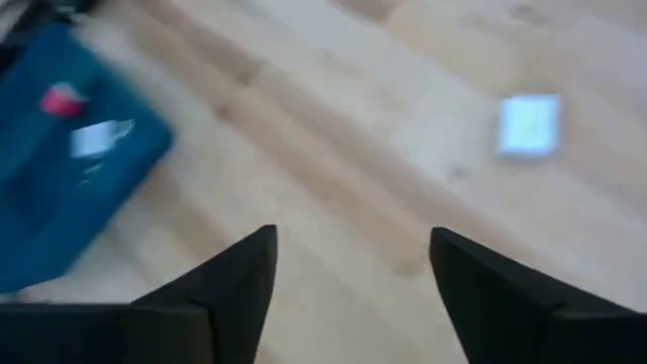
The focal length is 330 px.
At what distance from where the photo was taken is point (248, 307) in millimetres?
77

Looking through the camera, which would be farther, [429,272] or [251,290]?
[429,272]

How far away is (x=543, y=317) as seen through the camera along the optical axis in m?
0.058

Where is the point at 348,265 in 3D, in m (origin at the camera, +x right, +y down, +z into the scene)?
(0.023, 0.076, 0.307)

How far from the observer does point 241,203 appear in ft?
1.136

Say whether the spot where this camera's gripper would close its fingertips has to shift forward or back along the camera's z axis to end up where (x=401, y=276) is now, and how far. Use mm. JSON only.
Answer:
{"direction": "forward", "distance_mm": 184}

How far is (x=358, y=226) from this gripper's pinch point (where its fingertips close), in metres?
0.204

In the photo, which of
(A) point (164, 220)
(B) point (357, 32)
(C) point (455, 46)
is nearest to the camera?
(C) point (455, 46)

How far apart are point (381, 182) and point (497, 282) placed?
24.2 cm

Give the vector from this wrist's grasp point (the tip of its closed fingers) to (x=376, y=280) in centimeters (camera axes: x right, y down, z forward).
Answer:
(3.7, 6.9, 18.9)

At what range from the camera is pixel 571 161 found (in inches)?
10.71

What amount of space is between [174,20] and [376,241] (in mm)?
369

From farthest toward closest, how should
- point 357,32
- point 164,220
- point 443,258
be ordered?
point 164,220
point 357,32
point 443,258

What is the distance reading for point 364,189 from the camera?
0.314 metres

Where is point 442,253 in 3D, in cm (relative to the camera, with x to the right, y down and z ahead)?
(3.5, 2.0, 9.7)

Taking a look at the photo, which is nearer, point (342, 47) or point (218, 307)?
point (218, 307)

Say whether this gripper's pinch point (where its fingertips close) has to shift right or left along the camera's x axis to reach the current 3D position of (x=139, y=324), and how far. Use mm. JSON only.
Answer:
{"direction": "left", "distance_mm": 33}

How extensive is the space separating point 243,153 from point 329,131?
0.320 feet

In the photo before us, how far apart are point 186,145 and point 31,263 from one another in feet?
0.632

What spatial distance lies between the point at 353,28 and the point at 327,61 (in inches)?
1.72

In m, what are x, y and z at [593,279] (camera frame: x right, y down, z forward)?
(0.213, 0.075, 0.255)

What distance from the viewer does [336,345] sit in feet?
0.979

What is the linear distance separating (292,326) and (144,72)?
13.97 inches

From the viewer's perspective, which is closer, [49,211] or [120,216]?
[120,216]

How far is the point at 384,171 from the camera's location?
312 mm

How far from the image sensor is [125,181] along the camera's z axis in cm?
35.6

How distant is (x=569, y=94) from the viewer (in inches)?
11.03
